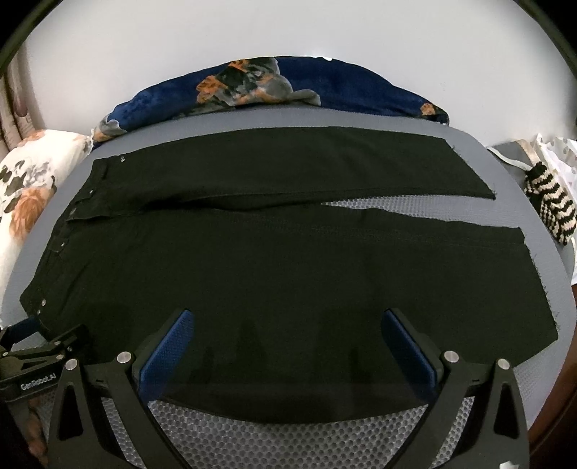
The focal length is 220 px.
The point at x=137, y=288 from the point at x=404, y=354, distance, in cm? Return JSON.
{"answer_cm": 21.7}
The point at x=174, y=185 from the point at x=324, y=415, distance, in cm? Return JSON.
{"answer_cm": 26.4}
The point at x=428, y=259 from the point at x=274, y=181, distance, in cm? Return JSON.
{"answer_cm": 19.1}
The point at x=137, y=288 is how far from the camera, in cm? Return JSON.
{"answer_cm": 17.4}
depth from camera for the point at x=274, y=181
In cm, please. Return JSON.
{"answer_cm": 25.5}
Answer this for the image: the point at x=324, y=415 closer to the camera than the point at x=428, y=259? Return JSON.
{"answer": true}
